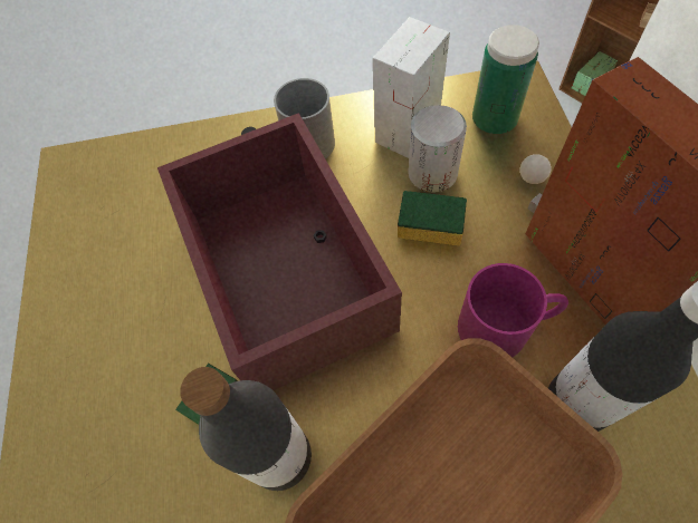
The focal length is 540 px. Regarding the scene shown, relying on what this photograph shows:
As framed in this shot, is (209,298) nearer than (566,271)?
Yes

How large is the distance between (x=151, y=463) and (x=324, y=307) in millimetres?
280

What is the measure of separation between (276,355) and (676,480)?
18.23 inches

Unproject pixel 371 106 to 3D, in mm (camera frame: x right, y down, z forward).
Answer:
(37, -256, 885)

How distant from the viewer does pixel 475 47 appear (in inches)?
74.35

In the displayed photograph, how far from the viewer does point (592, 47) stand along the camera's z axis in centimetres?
171.9

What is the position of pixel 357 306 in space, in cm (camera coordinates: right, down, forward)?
(1.0, 4.9, 58.6)

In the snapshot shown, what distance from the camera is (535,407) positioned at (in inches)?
24.34

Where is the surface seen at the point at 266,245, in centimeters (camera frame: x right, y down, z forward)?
(-11.8, -2.2, 76.7)

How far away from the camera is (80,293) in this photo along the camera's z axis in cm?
75.2

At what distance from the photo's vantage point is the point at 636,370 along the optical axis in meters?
0.452

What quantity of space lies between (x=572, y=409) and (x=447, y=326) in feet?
0.606

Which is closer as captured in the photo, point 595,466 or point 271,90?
point 595,466

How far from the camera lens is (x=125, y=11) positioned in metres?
2.102

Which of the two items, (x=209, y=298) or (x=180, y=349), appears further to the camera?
(x=180, y=349)

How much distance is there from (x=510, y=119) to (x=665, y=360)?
0.479m

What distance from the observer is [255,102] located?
5.999ft

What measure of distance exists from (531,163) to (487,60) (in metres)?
0.155

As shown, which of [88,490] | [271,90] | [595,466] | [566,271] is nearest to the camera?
[595,466]

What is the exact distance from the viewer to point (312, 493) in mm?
542

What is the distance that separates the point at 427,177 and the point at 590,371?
0.360 meters

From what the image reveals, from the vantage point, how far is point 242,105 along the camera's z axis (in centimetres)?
182.5

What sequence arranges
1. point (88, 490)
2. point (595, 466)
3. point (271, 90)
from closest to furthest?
1. point (595, 466)
2. point (88, 490)
3. point (271, 90)
